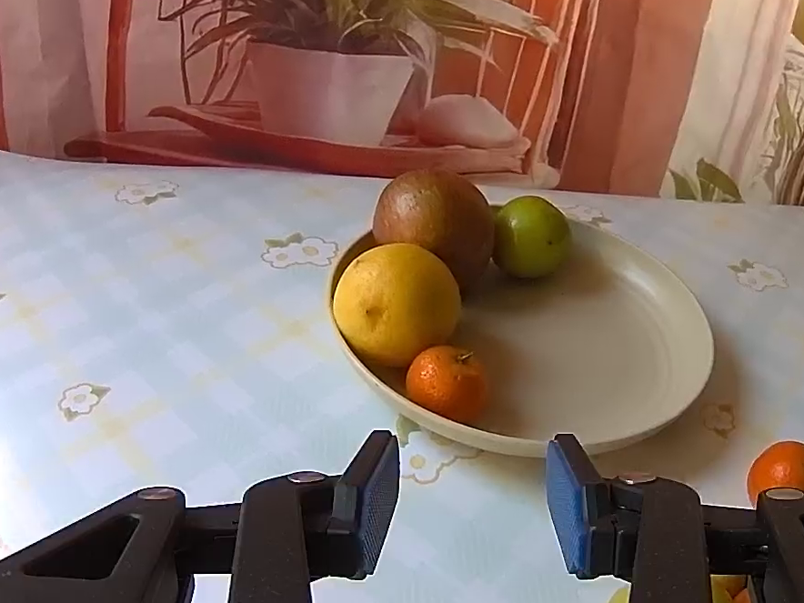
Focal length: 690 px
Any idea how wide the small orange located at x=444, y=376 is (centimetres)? approximately 3.3 cm
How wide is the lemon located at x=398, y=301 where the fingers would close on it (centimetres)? approximately 5.3 cm
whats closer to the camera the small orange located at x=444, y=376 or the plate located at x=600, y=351 the small orange
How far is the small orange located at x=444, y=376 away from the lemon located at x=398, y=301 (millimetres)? approximately 36 mm
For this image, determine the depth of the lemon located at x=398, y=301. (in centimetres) approximately 27.5 cm
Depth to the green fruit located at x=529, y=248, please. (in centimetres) approximately 35.5 cm
